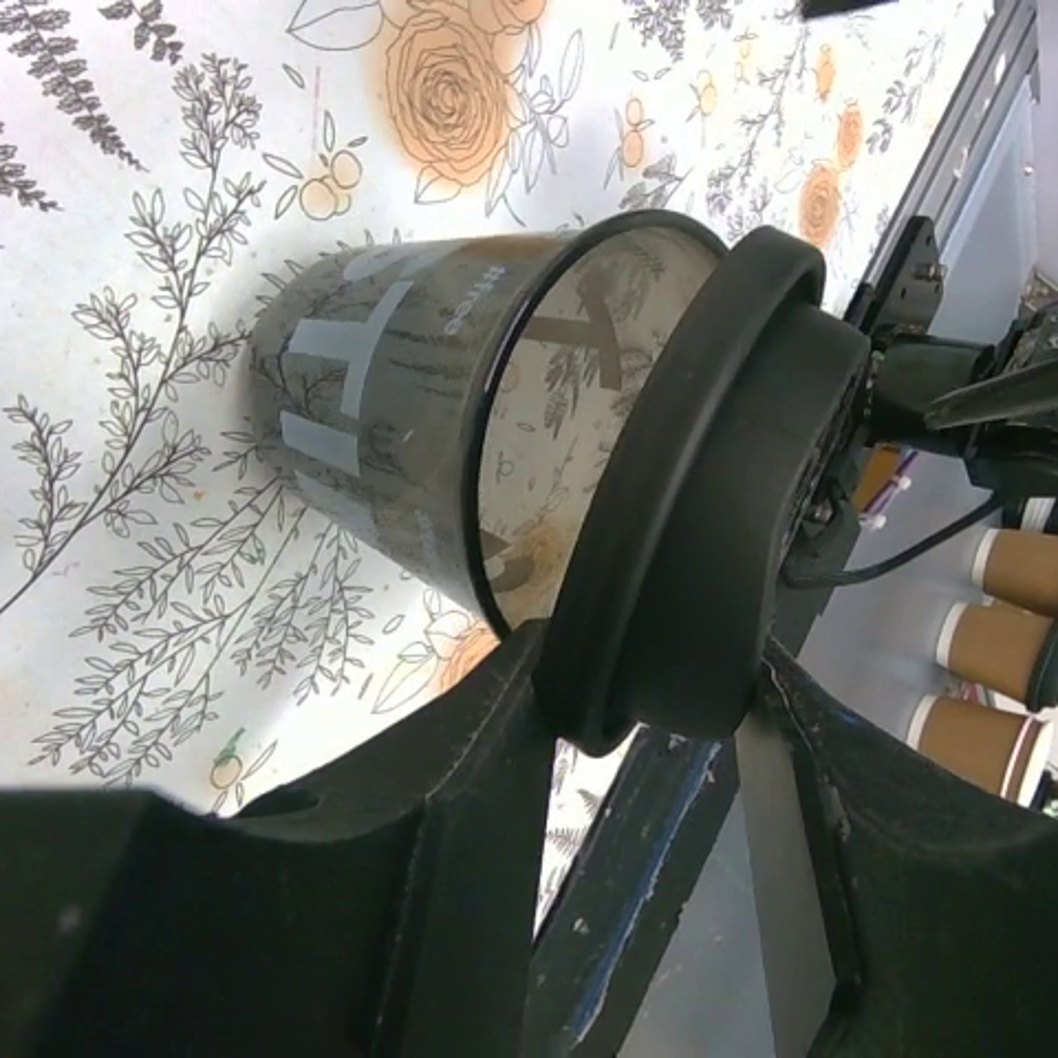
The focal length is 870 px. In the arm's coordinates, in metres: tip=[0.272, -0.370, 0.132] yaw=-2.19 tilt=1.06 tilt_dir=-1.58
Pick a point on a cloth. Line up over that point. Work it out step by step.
Cloth: at (181, 633)
Where the gripper would land: (270, 520)
Error right in the image ≈ -0.024 m
Error up in the image ≈ -0.021 m
Image right, in the arm's axes = (cos(yaw), sin(yaw)) = (cos(-2.19), sin(-2.19)) = (-0.580, -0.814)
Image up, in the arm's axes = (-sin(yaw), cos(yaw)) = (0.814, -0.580)
Move = error right · image right + error up · image up = -0.024 · (-0.580, -0.814) + (-0.021) · (0.814, -0.580) = (-0.003, 0.032) m
Target = tip + move = (0.272, -0.370) + (-0.003, 0.032) = (0.269, -0.338) m
Length of the move = √((-0.003)² + 0.032²) = 0.032 m
Lined up to begin with (within 0.02 m)? 0.032 ≥ 0.02, so no
